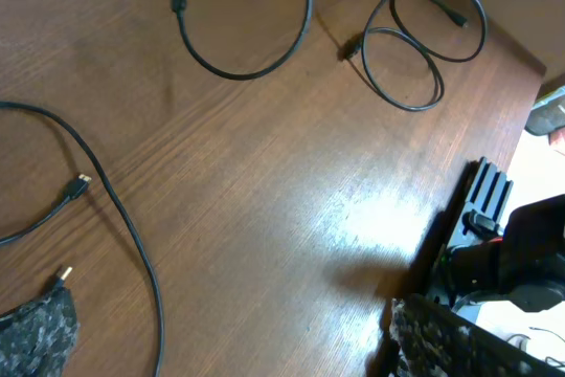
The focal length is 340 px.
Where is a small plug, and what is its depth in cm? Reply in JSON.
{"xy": [77, 186], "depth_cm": 33.8}
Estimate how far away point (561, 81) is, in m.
0.665
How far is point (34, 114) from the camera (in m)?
0.353
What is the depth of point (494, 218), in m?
0.461
